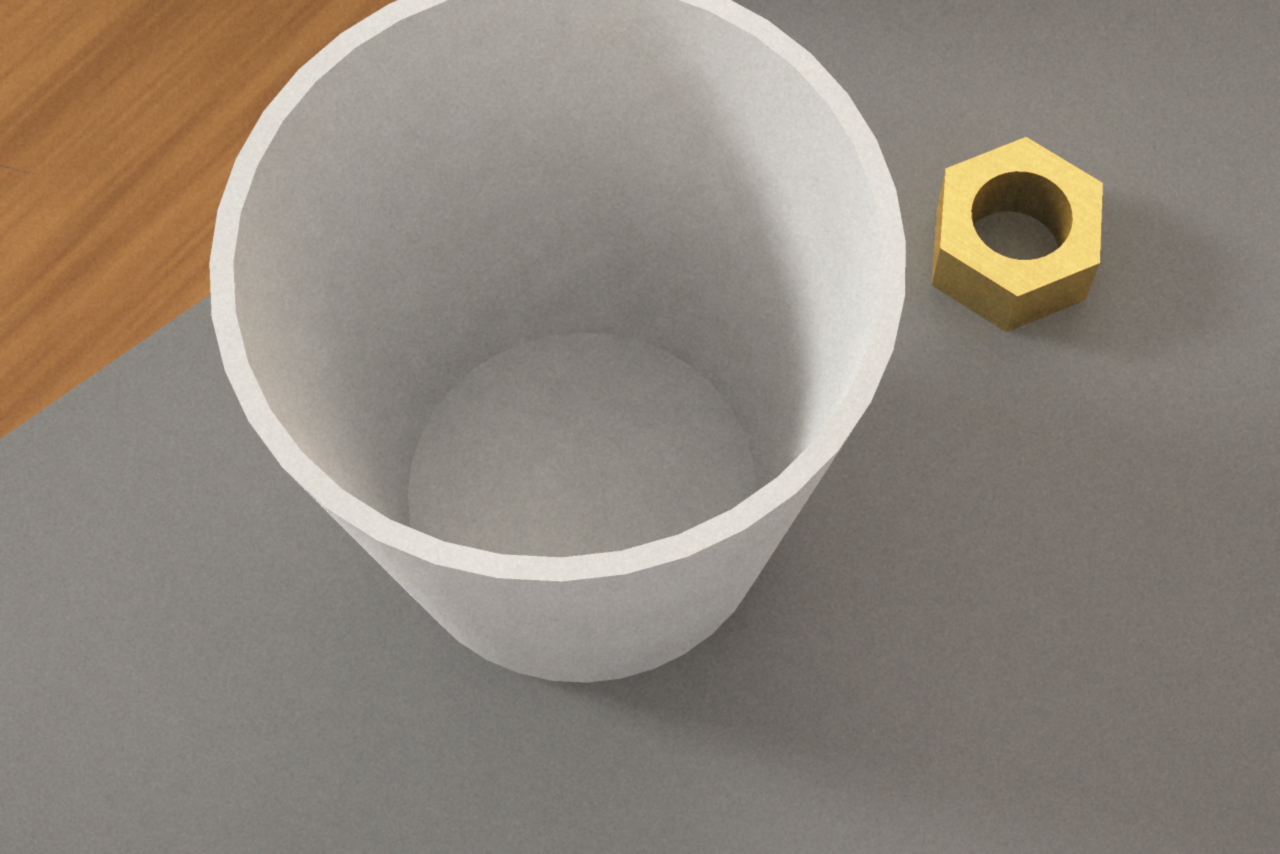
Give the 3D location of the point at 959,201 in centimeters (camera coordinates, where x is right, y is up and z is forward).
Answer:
(5.2, 3.7, 36.3)

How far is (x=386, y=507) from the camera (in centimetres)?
33.6

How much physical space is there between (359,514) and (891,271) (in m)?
0.07

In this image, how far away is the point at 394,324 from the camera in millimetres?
337

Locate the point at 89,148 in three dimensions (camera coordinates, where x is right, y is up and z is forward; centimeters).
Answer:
(-9.5, 4.8, 38.6)

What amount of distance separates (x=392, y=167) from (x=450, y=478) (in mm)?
61

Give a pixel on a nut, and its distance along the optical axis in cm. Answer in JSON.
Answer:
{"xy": [1036, 196], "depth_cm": 37.1}

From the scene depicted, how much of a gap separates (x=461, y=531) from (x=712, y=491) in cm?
4.0

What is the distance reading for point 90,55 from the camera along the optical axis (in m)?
0.39

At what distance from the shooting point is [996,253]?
35.9 cm

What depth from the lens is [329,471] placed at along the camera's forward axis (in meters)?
0.30

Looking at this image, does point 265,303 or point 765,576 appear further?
point 765,576

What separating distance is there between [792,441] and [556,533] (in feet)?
0.15

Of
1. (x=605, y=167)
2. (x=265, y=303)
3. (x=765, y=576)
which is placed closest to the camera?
(x=265, y=303)

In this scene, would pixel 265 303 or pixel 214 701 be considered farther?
pixel 214 701

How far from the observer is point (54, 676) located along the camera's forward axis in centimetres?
34.8

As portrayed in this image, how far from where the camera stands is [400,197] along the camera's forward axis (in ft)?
1.05

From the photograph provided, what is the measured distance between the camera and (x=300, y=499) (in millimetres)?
359
